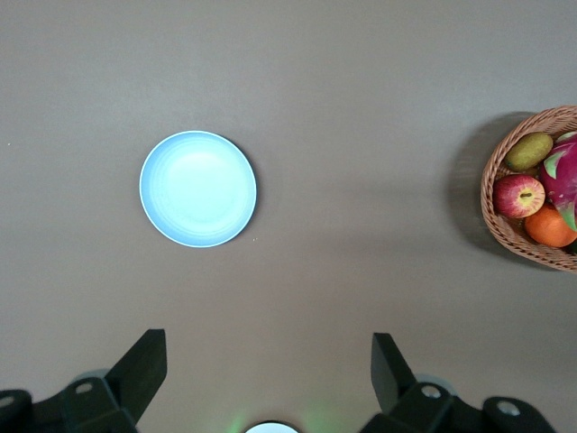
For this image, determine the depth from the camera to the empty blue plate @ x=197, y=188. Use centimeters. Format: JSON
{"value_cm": 60.9}
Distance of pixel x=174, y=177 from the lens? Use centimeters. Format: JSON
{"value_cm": 60.5}
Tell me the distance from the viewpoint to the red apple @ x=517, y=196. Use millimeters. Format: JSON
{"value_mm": 541}
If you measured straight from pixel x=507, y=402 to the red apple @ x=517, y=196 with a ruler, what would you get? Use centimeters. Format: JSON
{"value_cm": 53.9}
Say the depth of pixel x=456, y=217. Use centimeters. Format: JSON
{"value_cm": 62.4}
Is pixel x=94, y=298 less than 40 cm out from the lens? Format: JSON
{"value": false}
